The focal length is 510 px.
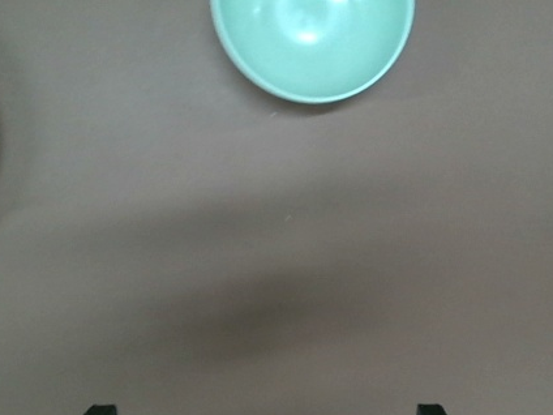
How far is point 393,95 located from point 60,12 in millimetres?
257

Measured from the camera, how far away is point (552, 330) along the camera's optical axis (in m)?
0.444

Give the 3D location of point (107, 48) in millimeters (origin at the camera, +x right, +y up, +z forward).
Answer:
(-125, 117, 383)

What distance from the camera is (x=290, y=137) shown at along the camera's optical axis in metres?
0.402

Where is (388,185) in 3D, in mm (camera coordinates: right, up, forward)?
(92, 17, 414)

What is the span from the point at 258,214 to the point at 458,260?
0.176 meters

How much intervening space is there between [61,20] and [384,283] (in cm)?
32.2

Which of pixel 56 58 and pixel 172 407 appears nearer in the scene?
pixel 56 58

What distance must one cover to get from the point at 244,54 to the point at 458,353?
0.311 metres

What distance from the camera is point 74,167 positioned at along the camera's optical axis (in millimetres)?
392

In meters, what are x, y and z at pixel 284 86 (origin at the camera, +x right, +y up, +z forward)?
(0.006, 0.086, 0.364)

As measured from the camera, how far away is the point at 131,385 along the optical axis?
0.417m

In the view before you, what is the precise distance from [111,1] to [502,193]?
346 millimetres

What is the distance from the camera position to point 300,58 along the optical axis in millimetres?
382

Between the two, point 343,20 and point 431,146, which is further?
point 431,146

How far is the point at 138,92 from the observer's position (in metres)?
0.389

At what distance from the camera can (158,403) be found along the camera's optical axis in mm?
421

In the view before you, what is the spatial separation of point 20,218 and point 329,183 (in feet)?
0.790

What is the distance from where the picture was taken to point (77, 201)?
0.395 metres

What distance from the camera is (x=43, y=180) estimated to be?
391mm
